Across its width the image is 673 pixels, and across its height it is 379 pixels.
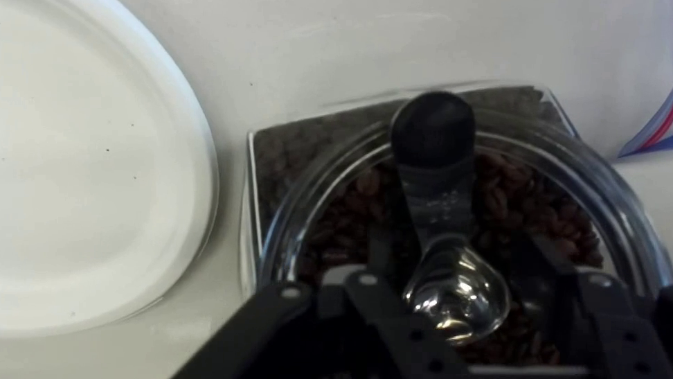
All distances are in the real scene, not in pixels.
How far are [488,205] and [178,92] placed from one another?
154 millimetres

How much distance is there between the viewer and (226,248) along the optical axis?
1.041 ft

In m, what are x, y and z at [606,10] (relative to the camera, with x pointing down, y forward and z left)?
(-0.095, 0.266, -0.143)

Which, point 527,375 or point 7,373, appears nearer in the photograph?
point 527,375

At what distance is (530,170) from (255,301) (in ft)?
0.341

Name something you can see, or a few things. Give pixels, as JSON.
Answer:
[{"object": "brown coffee beans", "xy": [557, 227]}, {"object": "black-ended silver metal spoon", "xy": [440, 205]}]

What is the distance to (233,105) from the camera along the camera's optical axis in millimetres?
272

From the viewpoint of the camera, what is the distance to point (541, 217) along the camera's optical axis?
0.177 metres

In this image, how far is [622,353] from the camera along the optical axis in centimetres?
8.8

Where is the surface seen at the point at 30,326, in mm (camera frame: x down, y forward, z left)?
(81, 307, 181)

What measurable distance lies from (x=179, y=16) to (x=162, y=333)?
211 millimetres

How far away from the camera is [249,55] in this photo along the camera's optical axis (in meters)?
0.260

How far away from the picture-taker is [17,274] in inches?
11.98

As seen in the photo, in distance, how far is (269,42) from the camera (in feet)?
0.847

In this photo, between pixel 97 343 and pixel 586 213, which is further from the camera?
pixel 97 343

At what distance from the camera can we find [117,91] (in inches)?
10.19

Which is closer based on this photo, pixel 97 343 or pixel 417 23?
pixel 417 23

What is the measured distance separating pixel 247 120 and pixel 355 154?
0.420 feet
